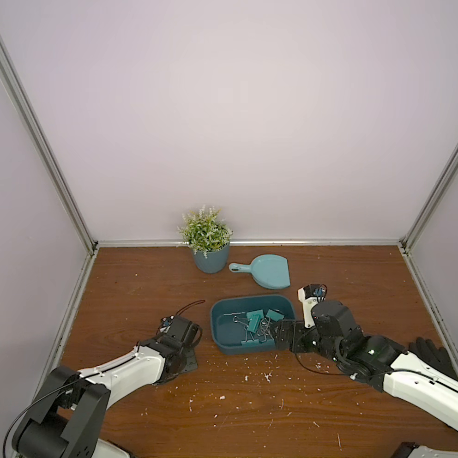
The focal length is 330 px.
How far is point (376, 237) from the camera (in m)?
1.26
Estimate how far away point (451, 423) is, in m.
0.48
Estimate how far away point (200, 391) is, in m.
0.89
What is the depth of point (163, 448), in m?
0.81
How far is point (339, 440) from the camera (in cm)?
80.6
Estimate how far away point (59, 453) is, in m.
0.43
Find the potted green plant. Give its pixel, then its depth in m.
(204, 230), 1.029 m
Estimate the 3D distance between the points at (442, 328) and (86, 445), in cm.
105.9
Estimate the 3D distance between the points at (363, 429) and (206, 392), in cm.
40.3
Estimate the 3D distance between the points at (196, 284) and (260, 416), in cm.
47.0
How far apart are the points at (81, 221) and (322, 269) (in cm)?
85.8
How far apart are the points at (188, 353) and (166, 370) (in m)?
0.18
